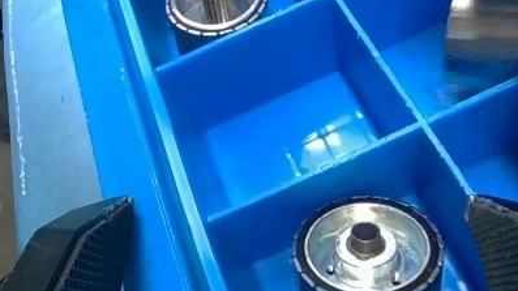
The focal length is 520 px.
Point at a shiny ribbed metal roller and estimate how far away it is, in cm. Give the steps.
Position in the image: (367, 253)
Endpoints: (298, 271), (440, 286)
Size in pixels = sqrt((440 - 298)^2 + (286 - 271)^2) = 143 px
True size ≈ 3.0 cm
Depth = focal length * true size / size in pixels = 520 * 3.0 / 143 = 10.9 cm
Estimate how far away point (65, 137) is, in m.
0.205
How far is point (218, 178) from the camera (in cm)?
15.6
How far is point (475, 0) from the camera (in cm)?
12.8
